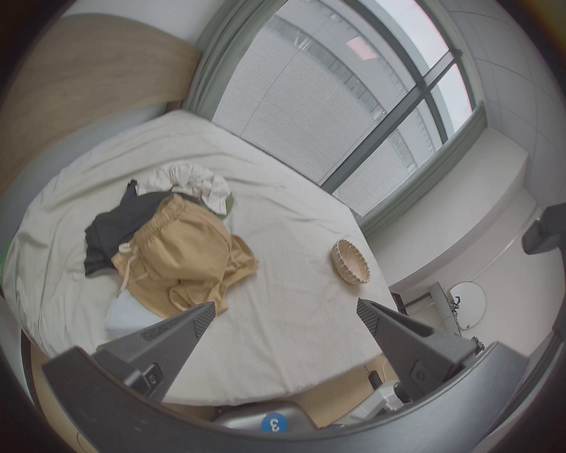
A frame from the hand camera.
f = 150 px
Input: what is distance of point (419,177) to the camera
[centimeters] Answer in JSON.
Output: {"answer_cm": 139.8}
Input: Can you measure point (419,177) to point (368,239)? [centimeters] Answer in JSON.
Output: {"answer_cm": 108.7}
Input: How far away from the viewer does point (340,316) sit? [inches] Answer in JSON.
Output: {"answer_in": 21.2}
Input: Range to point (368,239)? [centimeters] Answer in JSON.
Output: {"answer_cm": 204.2}
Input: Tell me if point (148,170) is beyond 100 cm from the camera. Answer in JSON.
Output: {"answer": false}
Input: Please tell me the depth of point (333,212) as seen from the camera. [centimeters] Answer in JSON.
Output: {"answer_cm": 127.5}
